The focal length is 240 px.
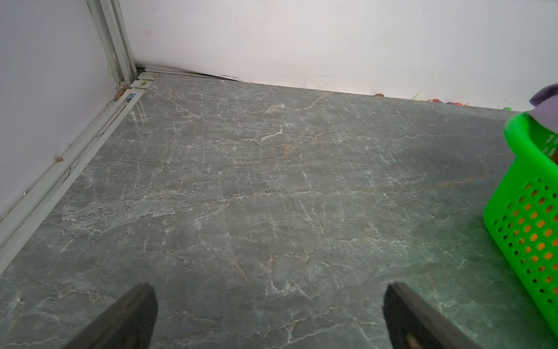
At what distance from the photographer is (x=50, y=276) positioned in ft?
0.573

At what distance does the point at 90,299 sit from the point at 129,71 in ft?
1.170

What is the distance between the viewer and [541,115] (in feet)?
0.718

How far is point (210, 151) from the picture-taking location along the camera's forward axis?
0.283 m

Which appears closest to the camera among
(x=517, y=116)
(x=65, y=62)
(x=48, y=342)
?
(x=48, y=342)

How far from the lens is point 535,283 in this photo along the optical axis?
8.41 inches

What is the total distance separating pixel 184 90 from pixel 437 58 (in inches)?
17.22

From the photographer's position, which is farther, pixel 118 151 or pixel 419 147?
pixel 419 147

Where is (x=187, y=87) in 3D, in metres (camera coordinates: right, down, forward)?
(-0.149, -0.132, 0.372)

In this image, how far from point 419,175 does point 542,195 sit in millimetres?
105

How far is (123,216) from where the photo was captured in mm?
213

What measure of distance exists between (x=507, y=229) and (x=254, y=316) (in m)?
0.237

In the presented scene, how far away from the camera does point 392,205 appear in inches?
10.42

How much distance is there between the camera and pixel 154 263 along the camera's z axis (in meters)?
0.191

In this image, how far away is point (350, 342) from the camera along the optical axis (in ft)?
0.582

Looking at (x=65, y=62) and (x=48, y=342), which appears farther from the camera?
(x=65, y=62)

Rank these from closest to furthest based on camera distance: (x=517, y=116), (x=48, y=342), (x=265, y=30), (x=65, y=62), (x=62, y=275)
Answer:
(x=48, y=342) → (x=62, y=275) → (x=517, y=116) → (x=65, y=62) → (x=265, y=30)

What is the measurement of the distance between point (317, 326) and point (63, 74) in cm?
40.3

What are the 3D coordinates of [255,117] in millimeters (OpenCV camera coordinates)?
(-35, -77, 339)

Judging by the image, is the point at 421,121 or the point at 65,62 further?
the point at 421,121

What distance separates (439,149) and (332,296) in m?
0.264

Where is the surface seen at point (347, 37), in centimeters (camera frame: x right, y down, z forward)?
(11.4, -21.5, 39.7)

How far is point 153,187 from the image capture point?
239 mm
